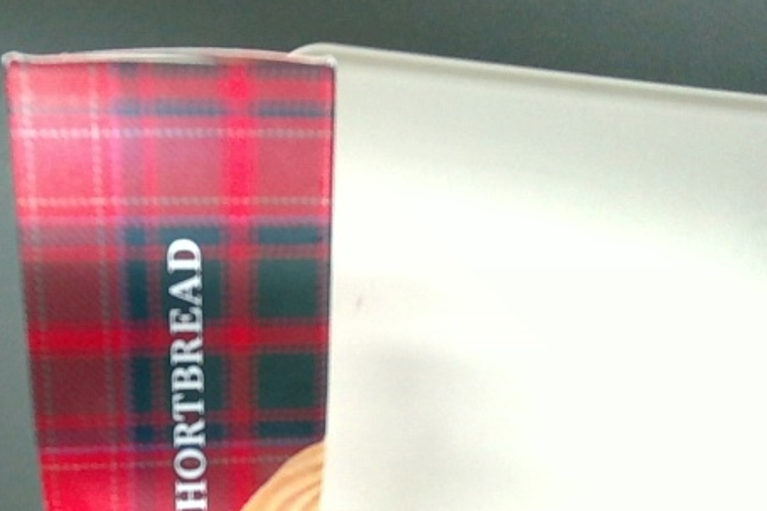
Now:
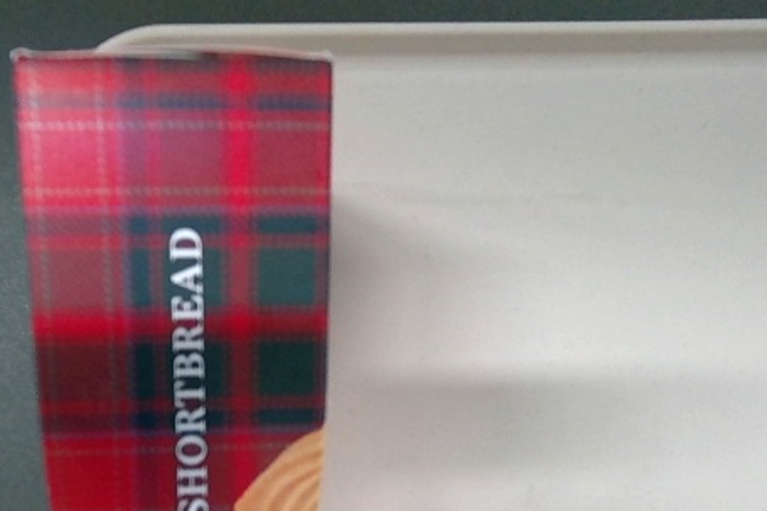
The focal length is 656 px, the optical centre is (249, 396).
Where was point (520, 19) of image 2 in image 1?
[522, 65]
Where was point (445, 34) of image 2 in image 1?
[479, 69]
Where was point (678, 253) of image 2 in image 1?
[588, 212]
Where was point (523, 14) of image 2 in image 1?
[524, 62]
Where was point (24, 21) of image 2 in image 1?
[247, 31]
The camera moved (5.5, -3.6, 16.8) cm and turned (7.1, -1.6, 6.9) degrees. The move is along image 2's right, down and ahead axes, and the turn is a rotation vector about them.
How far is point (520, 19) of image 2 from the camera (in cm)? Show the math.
Same point in image 1: (522, 65)
Lens distortion: small
With the camera's turn undone = (522, 65) rotated by (-7.1, 1.6, -6.9) degrees = (493, 129)
Disparity in y = 129 − 19 = 110 px
Pixels from centre = 129 − 396 = -267 px
Depth = (focal length × move down − pixels from centre × move ahead) ÷ disparity = (656 × (-3.6) − (-267) × 16.8) ÷ 110 = (-2361.6 − (-4485.6)) ÷ 110 = 2124 ÷ 110 = 19.3 cm
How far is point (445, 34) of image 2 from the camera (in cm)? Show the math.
Same point in image 1: (479, 69)
Lens distortion: small
With the camera's turn undone = (479, 69) rotated by (-7.1, 1.6, -6.9) degrees = (452, 138)
Disparity in y = 138 − 34 = 104 px
Pixels from centre = 138 − 396 = -258 px
Depth = (focal length × move down − pixels from centre × move ahead) ÷ disparity = (656 × (-3.6) − (-258) × 16.8) ÷ 104 = (-2361.6 − (-4334.4)) ÷ 104 = 1972.8 ÷ 104 = 19.0 cm
